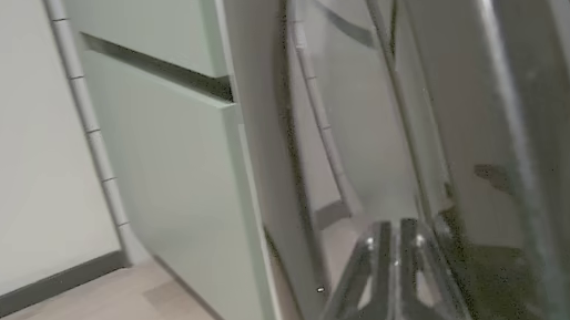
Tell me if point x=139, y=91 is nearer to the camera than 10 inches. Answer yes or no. No.
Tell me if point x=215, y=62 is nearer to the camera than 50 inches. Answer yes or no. Yes.
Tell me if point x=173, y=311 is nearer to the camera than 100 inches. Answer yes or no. Yes.
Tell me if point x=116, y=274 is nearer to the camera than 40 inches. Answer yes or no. No.
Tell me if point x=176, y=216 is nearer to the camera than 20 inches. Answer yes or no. No.
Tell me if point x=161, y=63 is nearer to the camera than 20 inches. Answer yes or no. No.
